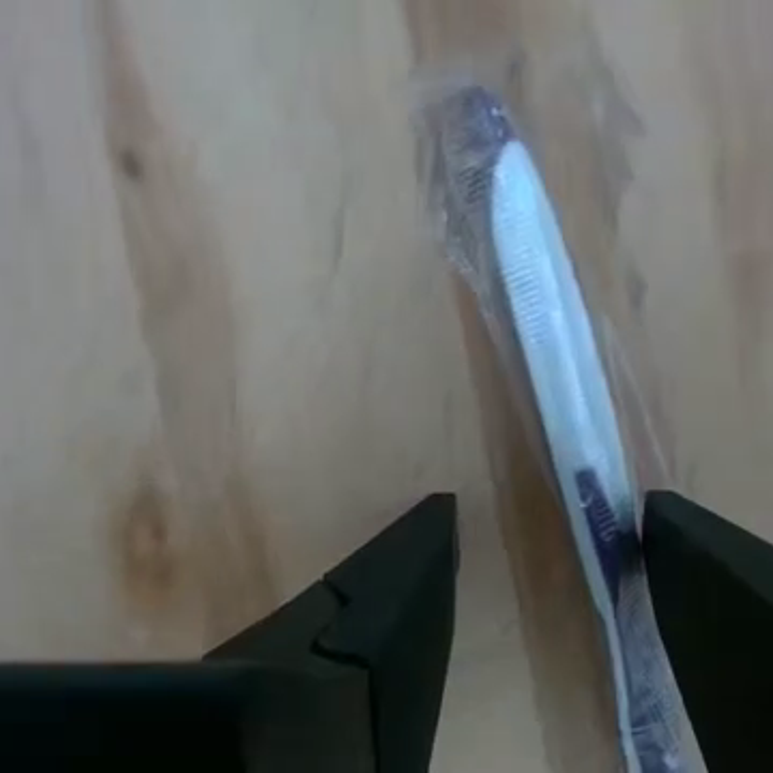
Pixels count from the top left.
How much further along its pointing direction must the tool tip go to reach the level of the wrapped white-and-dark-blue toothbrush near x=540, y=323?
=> ~0.6 cm
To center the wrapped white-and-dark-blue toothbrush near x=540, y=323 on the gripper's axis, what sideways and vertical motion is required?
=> left 0.1 cm and up 2.9 cm
